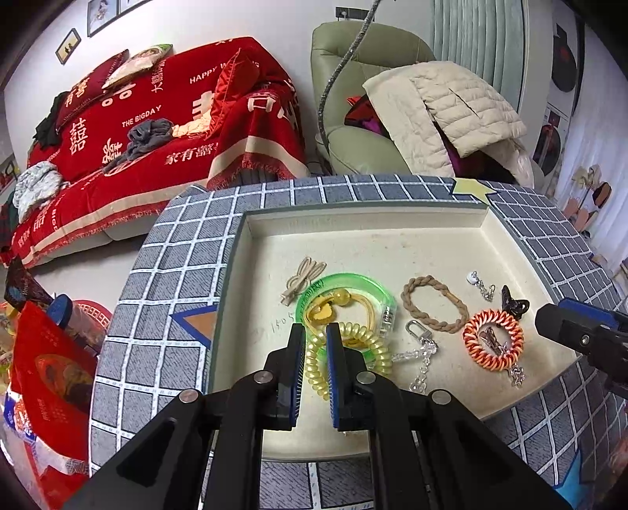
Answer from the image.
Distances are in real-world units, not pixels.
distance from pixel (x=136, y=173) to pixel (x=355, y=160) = 875 millimetres
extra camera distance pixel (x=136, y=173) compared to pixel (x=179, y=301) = 544 millimetres
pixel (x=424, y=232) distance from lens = 255 millimetres
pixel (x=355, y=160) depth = 561 millimetres
